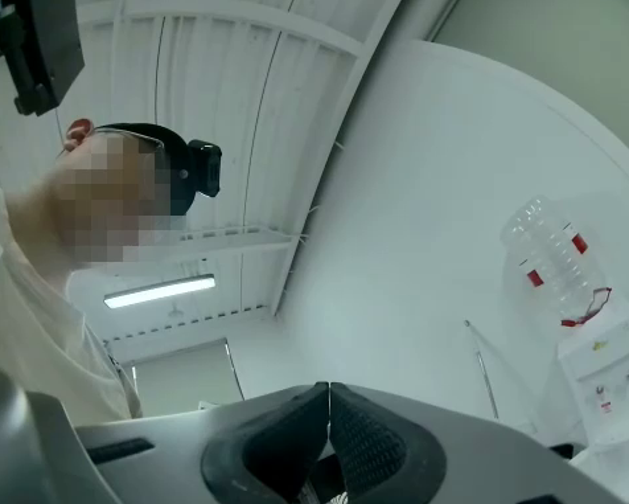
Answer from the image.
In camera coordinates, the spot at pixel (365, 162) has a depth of 57 inches.
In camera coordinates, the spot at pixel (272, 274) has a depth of 115 inches.
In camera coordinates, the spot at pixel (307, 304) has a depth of 97 inches.
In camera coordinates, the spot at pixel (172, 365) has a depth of 101 inches.
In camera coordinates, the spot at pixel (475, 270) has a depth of 32 inches.
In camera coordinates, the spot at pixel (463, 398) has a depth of 31 inches.
